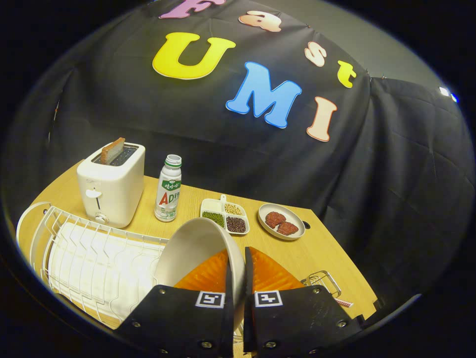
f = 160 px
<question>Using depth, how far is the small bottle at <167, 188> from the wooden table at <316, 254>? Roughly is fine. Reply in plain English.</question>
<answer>My estimate is 50cm.</answer>
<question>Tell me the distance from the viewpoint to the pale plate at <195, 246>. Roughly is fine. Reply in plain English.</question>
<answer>19cm or so.</answer>
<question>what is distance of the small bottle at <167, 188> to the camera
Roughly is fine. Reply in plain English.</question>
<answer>34cm, roughly.</answer>
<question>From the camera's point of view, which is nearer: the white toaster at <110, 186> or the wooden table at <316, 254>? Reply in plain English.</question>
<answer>The white toaster, I think.</answer>
